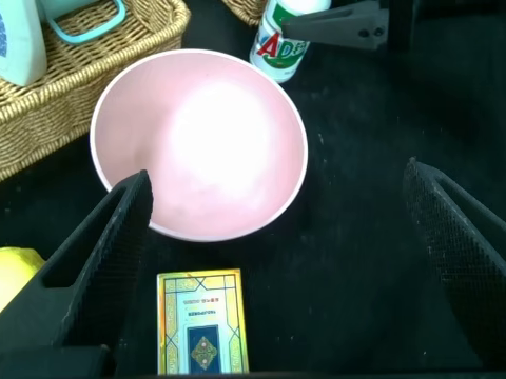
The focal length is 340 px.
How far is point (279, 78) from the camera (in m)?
0.354
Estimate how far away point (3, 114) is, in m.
0.209
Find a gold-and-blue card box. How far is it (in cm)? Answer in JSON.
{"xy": [200, 314], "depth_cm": 23.9}
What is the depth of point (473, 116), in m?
0.409
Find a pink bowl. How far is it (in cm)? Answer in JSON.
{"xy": [196, 119], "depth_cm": 29.6}
